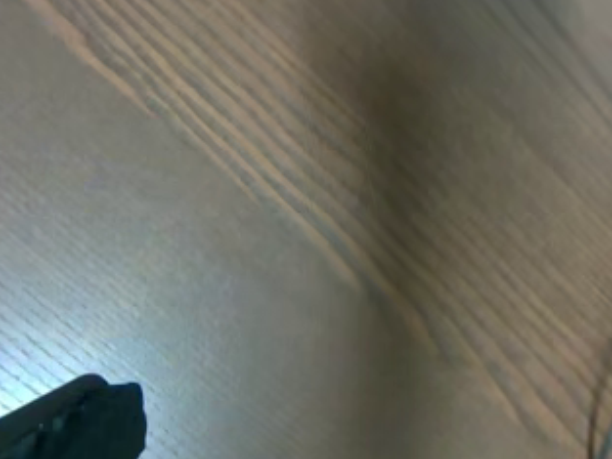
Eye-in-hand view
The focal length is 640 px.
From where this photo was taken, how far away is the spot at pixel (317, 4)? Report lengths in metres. 0.377 m
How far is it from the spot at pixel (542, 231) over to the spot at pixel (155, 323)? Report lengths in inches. 9.4 in
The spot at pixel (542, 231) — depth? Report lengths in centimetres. 39.8 cm
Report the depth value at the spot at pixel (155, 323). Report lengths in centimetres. 36.2 cm
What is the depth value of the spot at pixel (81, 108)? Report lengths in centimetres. 35.7 cm
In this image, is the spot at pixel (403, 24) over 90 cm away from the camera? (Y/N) N
